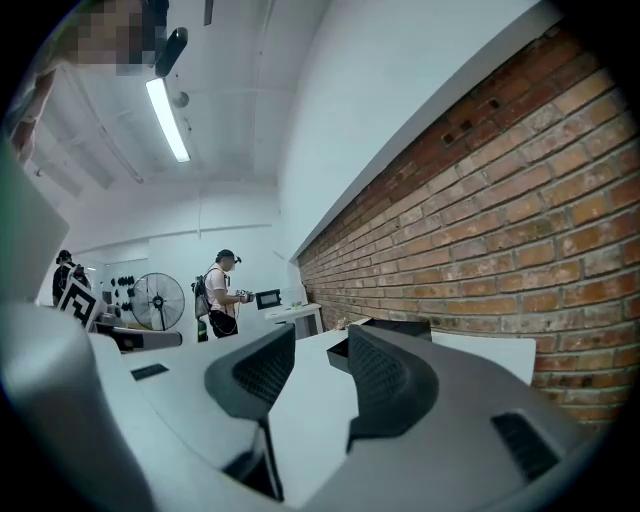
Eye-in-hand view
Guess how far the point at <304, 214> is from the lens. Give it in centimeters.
135.1 cm.
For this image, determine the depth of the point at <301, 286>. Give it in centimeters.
177.1 cm.
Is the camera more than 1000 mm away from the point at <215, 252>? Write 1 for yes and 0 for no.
1
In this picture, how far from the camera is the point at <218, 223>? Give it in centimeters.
227.5 cm.
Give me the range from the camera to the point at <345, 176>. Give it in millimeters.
675 mm.
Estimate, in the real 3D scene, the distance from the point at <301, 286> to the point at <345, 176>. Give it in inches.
54.7 in.
